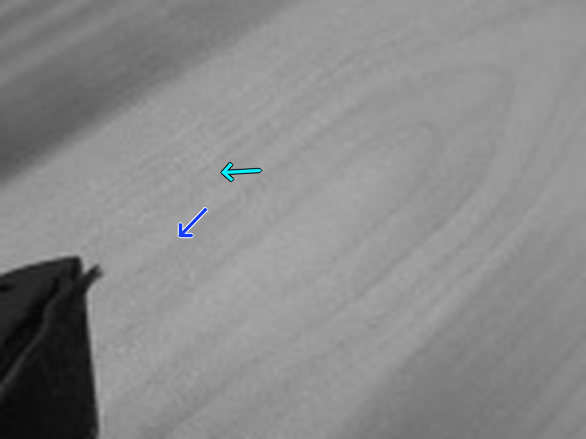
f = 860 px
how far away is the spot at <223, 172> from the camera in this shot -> 13.9cm
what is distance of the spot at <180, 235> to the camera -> 13.2cm
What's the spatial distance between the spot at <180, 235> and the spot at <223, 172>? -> 1.4cm
